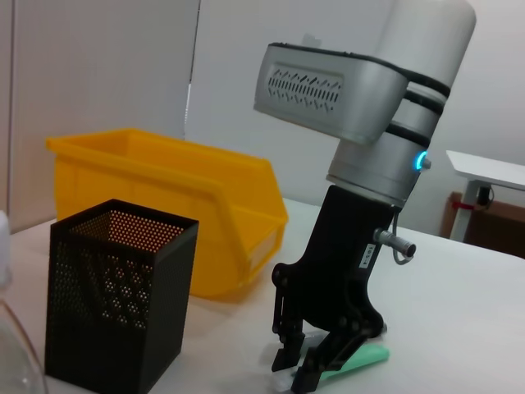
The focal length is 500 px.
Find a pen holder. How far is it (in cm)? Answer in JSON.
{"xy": [120, 256], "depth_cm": 30.1}
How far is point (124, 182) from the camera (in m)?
0.461
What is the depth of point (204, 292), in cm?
47.1
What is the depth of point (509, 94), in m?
2.518
